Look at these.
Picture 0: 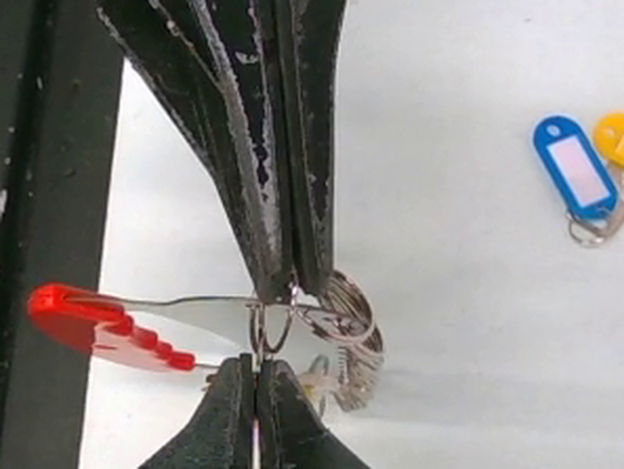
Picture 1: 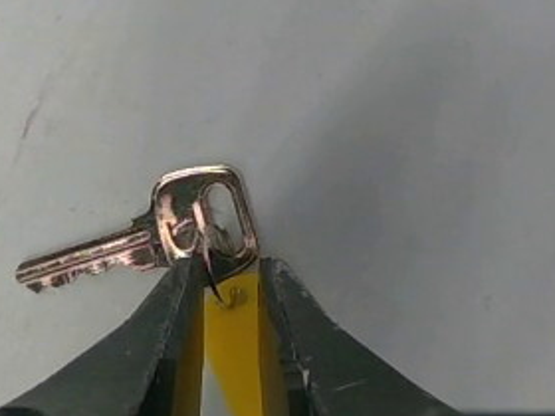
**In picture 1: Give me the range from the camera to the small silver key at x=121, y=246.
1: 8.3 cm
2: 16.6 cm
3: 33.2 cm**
2

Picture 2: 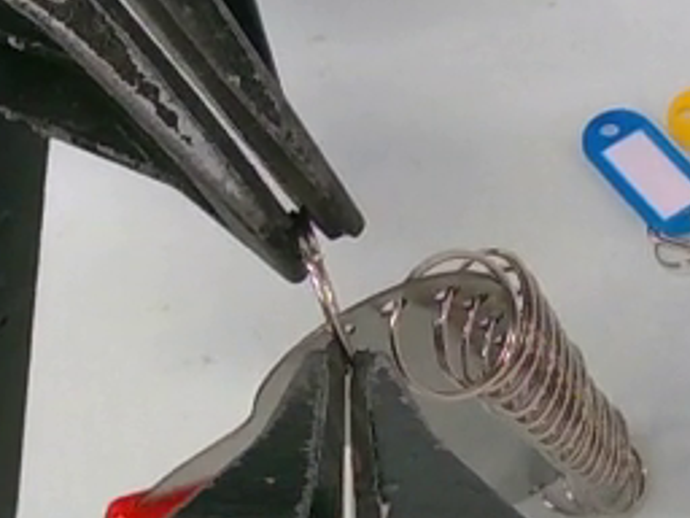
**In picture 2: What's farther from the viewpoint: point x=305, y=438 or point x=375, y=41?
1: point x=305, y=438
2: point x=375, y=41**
2

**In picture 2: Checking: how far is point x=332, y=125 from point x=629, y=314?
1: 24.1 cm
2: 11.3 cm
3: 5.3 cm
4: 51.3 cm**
2

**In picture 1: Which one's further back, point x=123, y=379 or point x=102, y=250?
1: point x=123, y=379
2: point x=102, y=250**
2

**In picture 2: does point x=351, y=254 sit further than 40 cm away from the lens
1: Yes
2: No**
2

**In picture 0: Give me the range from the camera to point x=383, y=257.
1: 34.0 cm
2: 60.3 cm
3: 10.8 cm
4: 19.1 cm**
1

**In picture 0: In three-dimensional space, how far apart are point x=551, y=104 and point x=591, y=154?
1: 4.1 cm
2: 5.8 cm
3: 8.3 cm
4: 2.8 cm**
4

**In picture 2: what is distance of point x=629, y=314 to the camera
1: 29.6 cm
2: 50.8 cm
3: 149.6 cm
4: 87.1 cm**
1

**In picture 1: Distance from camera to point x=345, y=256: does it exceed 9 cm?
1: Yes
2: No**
1

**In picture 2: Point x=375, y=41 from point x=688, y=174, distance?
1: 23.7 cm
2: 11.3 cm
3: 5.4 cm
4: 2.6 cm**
2

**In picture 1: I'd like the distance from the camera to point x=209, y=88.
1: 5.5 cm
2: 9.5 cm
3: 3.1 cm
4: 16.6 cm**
4

